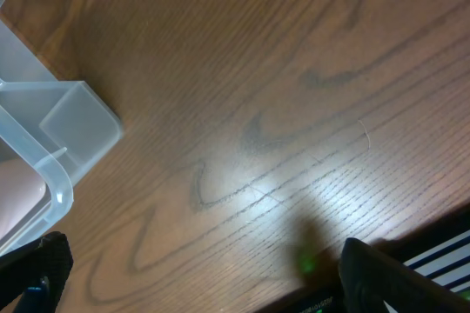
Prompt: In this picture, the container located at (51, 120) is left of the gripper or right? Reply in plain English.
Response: Horizontally, the container located at (51, 120) is offset from the gripper to the left.

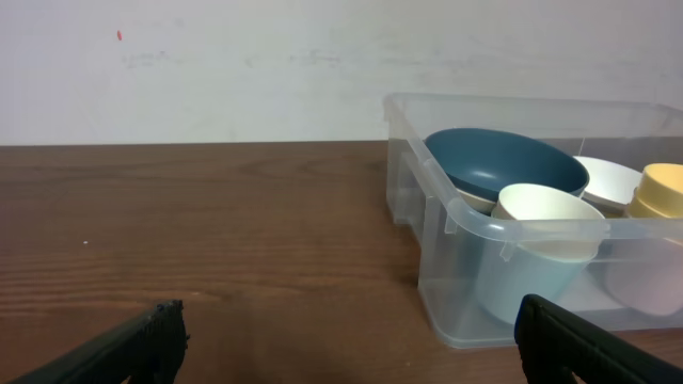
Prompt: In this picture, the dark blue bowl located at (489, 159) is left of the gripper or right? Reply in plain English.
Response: Horizontally, the dark blue bowl is offset from the gripper to the right.

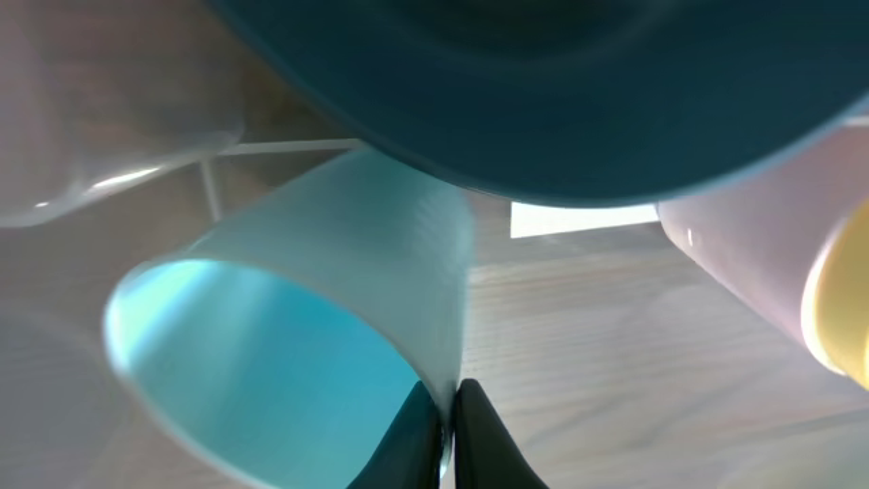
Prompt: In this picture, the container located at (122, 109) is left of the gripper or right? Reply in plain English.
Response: Horizontally, the container located at (122, 109) is offset from the gripper to the left.

